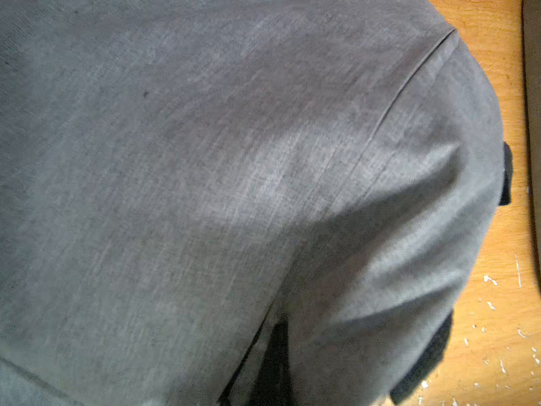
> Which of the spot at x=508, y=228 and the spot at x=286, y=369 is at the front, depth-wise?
spot at x=286, y=369
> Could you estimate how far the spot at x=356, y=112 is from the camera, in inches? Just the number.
3
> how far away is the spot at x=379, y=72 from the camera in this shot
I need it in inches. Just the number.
3
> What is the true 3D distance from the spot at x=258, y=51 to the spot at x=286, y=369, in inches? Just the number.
4
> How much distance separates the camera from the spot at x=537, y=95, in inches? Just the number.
9
